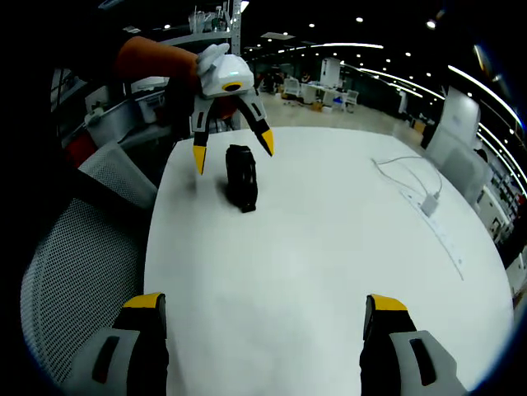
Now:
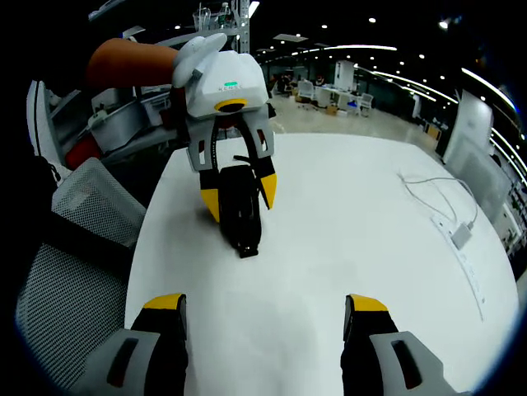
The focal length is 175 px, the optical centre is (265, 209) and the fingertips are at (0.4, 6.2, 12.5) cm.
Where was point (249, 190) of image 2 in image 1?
[250, 161]
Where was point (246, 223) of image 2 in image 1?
[247, 186]
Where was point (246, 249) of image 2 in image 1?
[247, 205]
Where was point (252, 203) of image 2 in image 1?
[251, 170]
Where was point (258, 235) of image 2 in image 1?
[255, 196]
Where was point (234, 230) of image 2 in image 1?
[238, 191]
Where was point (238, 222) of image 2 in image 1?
[241, 184]
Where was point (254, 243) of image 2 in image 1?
[253, 200]
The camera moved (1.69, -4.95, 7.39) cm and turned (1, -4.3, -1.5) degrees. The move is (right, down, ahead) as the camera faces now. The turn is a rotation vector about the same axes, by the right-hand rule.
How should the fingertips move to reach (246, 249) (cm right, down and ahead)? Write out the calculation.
Match in image 1: (247, 205)
Lens distortion: small
With the camera's turn undone = (247, 205) rotated by (-1, 4.3, 1.5) degrees = (260, 208)
Shift in y = 208 - 249 = -41 px
Pixels from centre = 208 - 209 = -1 px
Depth = (focal length * move down - pixels from centre * move ahead) / shift = (175 * (-4.95) - (-1) * 7.39) / (-41) = (-866.25 - (-7.39)) / (-41) = -858.86 / (-41) = 20.9 cm
Right of the camera ~ -2.4 cm
Down from the camera ~ 4.9 cm
From the fingertips = (right, down, depth) - fingertips = (-2.4, 4.9, 20.9) - (0.4, 6.2, 12.5) = (-2.8, -1.3, 8.4) cm
Is that point where the fingertips would close? no
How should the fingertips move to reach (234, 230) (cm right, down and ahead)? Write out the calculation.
Match in image 1: (238, 191)
Lens distortion: small
With the camera's turn undone = (238, 191) rotated by (-1, 4.3, 1.5) degrees = (252, 194)
Shift in y = 194 - 230 = -36 px
Pixels from centre = 194 - 209 = -15 px
Depth = (focal length * move down - pixels from centre * move ahead) / shift = (175 * (-4.95) - (-15) * 7.39) / (-36) = (-866.25 - (-110.85)) / (-36) = -755.4 / (-36) = 21.0 cm
Right of the camera = (x - centre x) * depth / focal length = (234 - 265) * 21.0 / 175 = -3.7 cm
Down from the camera = (y - centre y) * depth / focal length = (230 - 209) * 21.0 / 175 = 2.5 cm
From the fingertips = (right, down, depth) - fingertips = (-3.7, 2.5, 21.0) - (0.4, 6.2, 12.5) = (-4.1, -3.7, 8.5) cm
Is that point where the fingertips would close? no
